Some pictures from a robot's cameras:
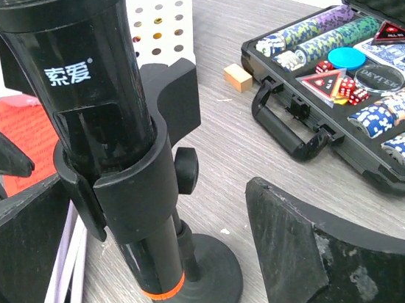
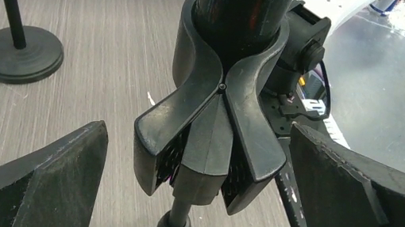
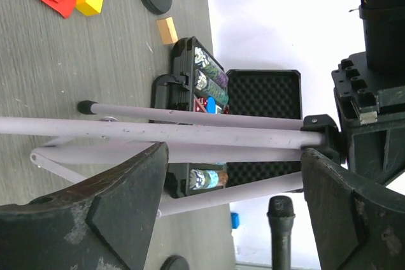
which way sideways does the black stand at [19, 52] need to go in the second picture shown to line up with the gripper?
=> right
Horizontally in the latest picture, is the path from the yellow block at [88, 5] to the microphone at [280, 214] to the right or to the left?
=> right
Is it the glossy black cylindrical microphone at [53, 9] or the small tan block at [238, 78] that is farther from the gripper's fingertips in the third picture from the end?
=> the small tan block
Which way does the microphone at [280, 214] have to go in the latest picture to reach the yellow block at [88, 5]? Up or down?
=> up
